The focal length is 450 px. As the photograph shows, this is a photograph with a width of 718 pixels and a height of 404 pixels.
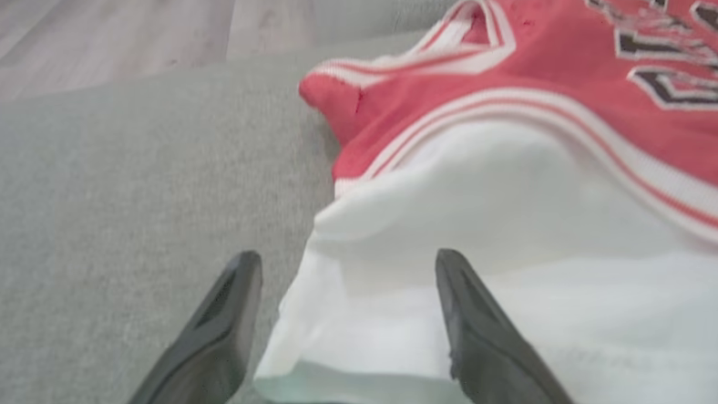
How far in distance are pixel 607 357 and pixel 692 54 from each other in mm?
160

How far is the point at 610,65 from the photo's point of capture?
186mm

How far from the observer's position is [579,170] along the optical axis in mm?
127

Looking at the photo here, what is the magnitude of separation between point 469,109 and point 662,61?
115mm

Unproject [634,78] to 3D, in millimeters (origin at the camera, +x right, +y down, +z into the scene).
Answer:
(109, -49, 180)

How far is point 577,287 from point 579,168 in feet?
0.109

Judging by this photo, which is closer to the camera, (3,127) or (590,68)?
(590,68)

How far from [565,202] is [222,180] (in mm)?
125

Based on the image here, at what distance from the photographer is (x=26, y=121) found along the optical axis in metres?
0.241

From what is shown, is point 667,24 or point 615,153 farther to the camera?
point 667,24

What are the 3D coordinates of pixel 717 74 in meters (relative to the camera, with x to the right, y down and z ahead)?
(0.151, -0.054, 0.190)

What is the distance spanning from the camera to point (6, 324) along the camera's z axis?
0.135 meters

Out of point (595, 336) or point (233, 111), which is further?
point (233, 111)

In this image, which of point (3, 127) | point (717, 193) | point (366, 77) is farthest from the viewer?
point (3, 127)

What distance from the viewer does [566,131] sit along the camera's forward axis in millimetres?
127

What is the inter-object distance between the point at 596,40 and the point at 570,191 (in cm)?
9.6

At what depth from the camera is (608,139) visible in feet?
0.434

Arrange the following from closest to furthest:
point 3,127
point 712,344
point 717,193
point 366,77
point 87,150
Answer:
point 712,344 < point 717,193 < point 366,77 < point 87,150 < point 3,127

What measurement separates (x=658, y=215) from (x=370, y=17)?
17.01 inches

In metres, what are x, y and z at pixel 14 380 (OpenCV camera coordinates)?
(-0.099, 0.051, 0.120)

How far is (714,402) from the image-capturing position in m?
0.095

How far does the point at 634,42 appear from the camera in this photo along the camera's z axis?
0.192m

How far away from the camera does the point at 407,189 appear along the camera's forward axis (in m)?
0.124
